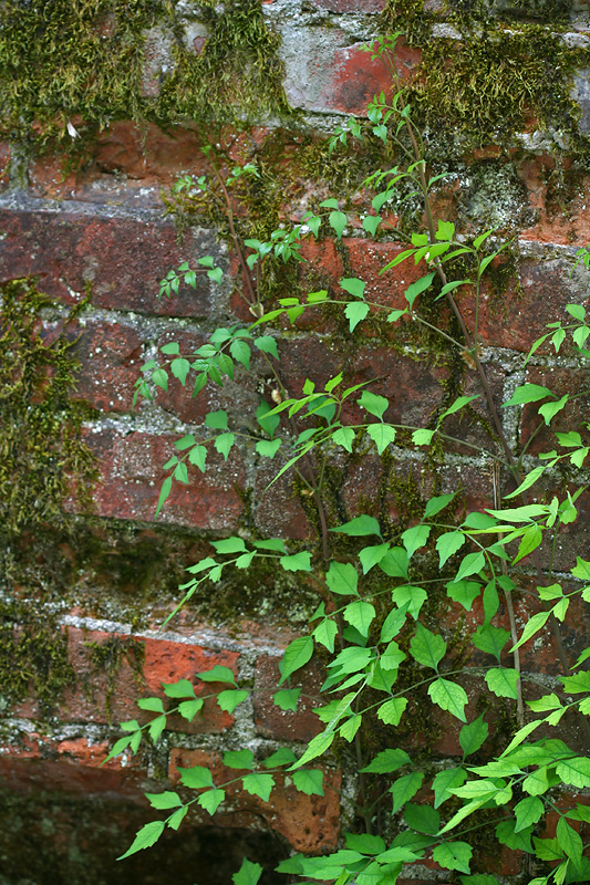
the red brick at pixel (142, 680) depth (from camera) - 3.9 feet
